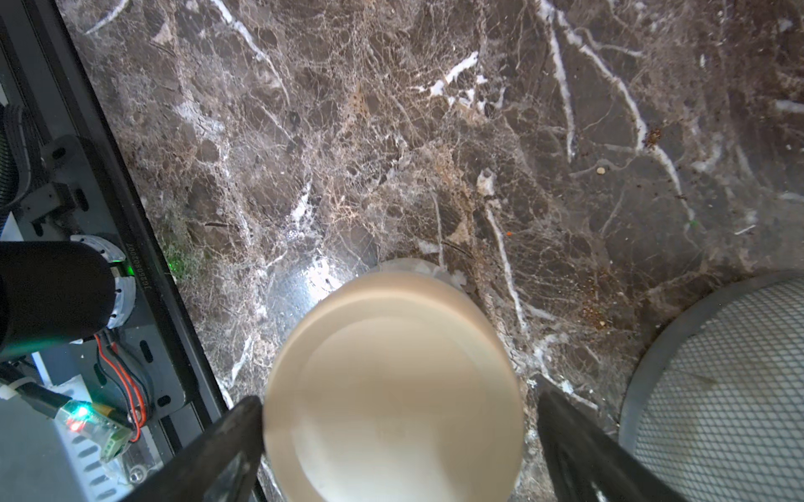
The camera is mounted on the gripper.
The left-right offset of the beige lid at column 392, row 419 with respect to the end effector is 0.003 metres left.
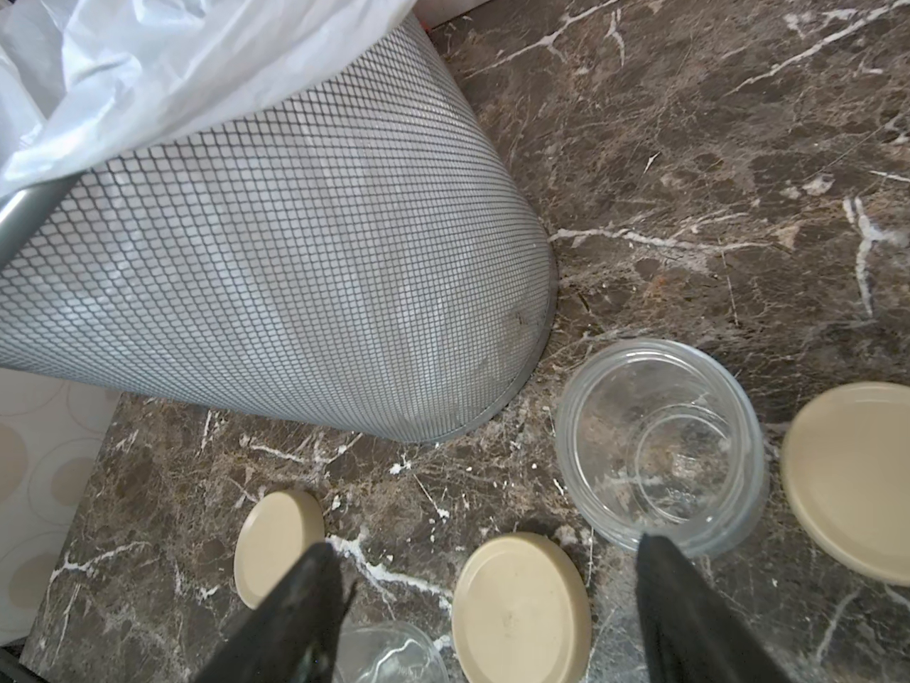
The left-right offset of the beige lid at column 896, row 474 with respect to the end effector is 0.183 metres right.
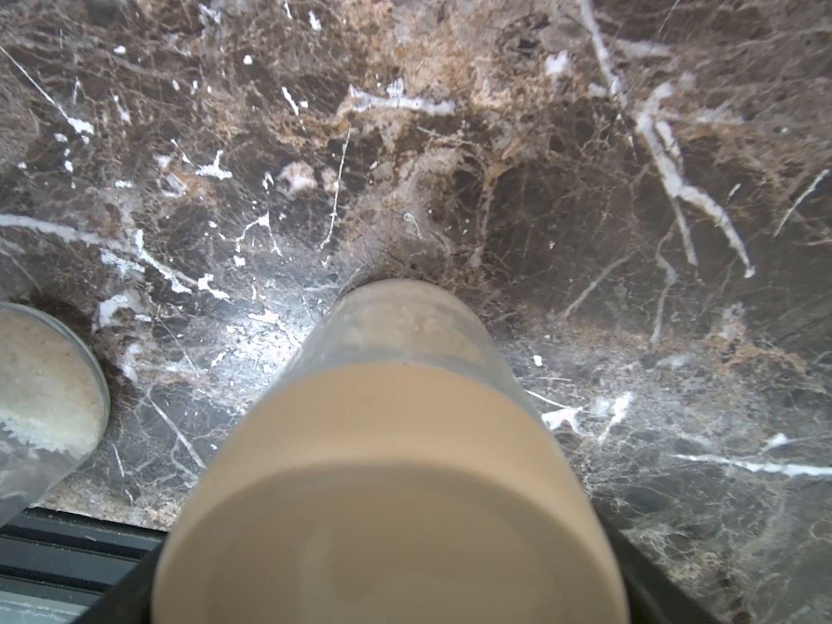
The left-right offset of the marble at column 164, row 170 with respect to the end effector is 0.099 metres left.
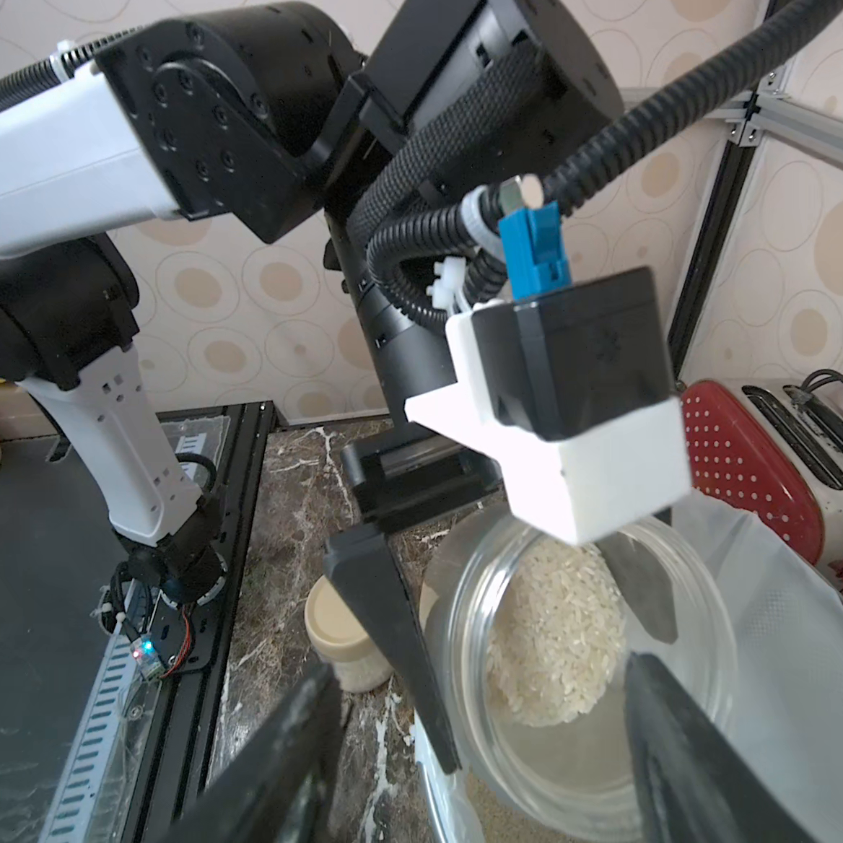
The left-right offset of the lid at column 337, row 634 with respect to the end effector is 0.135 metres left.
